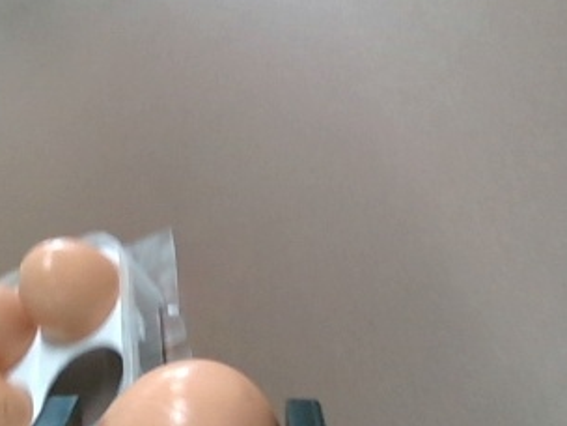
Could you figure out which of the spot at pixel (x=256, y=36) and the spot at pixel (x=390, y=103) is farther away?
The spot at pixel (x=256, y=36)

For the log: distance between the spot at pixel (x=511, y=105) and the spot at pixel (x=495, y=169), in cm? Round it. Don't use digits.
Three centimetres

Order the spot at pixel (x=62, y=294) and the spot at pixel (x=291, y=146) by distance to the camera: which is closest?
The spot at pixel (x=62, y=294)

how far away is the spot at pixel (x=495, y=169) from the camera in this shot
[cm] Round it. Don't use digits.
Thirty centimetres

